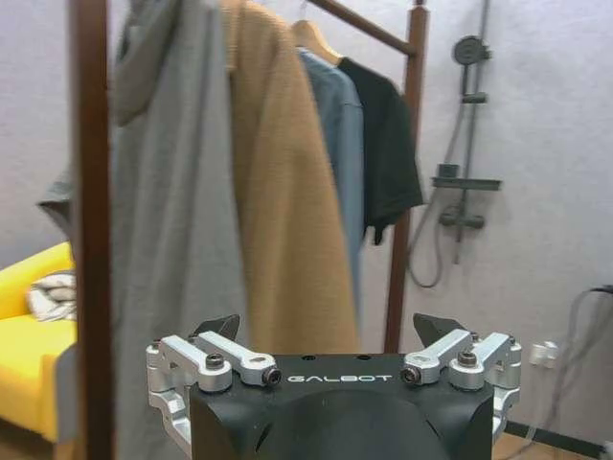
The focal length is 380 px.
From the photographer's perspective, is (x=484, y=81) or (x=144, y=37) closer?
(x=144, y=37)

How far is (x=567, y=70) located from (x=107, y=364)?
1.871m

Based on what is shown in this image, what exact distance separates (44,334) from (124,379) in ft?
4.301

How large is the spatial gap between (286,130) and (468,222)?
1.489 metres

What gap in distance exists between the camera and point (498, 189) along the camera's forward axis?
157.1 centimetres

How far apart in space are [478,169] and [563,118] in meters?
0.372

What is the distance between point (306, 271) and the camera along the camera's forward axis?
383 mm

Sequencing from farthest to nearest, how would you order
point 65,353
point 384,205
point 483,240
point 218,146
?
point 483,240 → point 65,353 → point 384,205 → point 218,146

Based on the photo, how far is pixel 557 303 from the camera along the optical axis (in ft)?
5.254

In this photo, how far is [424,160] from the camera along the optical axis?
1.756 metres

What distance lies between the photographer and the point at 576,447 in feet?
5.246

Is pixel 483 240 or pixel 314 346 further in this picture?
pixel 483 240

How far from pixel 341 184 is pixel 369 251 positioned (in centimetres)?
141.5

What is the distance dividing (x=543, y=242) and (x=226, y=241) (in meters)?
1.669

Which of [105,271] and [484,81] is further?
[484,81]

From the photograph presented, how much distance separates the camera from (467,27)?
65.04 inches

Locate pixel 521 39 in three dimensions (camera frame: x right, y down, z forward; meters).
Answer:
(0.898, -0.826, 1.577)

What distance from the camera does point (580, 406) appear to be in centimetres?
158.3

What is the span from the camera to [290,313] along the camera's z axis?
385 millimetres

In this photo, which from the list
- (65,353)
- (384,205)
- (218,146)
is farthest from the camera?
(65,353)

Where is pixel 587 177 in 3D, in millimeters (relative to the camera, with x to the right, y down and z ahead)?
(1137, -237, 1525)

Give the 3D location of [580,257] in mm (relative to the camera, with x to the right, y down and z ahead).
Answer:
(1132, 88, 1556)

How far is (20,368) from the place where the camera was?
1.248 metres
